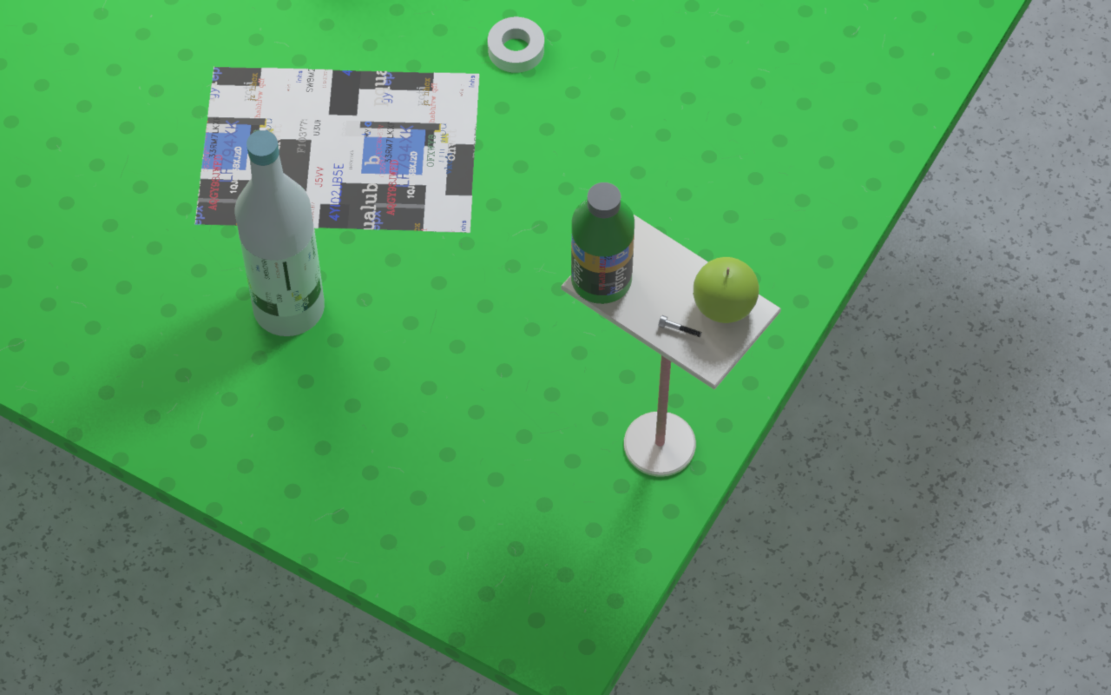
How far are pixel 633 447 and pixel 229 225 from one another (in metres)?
0.51

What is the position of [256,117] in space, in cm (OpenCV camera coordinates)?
(-33.1, -25.4, 294.6)

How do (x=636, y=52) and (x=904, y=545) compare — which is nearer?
(x=636, y=52)

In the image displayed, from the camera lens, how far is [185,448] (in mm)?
2737

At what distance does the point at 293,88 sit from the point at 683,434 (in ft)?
2.01

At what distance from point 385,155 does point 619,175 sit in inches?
10.12

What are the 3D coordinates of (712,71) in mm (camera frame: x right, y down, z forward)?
(175, -308, 2979)

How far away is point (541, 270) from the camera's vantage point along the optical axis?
284.7cm

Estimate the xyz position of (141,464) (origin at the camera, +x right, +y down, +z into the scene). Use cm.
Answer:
(-42.4, 11.9, 272.8)

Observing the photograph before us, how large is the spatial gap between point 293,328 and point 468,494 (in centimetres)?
26.5

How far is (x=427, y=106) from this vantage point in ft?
9.69

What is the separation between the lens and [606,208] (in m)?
2.37

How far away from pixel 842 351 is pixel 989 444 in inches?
9.79

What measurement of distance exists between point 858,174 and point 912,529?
885 mm

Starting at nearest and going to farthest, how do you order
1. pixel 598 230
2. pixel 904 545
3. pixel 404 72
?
pixel 598 230 → pixel 404 72 → pixel 904 545

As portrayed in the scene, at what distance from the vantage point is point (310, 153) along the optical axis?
2923mm

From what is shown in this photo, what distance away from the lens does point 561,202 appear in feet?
9.48

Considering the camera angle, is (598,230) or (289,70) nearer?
(598,230)

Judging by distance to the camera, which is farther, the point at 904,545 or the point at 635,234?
the point at 904,545

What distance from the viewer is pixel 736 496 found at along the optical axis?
368.7cm

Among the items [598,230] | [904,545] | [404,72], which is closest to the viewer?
[598,230]

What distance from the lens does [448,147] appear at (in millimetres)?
2927

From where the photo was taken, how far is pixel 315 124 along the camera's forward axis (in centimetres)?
294.2
